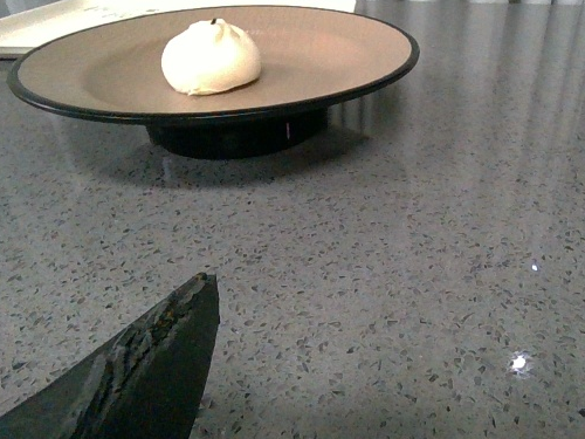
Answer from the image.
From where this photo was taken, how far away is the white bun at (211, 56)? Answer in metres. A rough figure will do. Depth: 0.26 m.
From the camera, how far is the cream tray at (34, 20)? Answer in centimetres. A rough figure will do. It's about 52 cm away.
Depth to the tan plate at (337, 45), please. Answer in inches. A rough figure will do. It's about 13 in away.
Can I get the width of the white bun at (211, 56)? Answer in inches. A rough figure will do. Around 2 in across.
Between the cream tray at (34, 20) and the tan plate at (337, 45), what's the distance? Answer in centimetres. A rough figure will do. I'd say 41 cm.
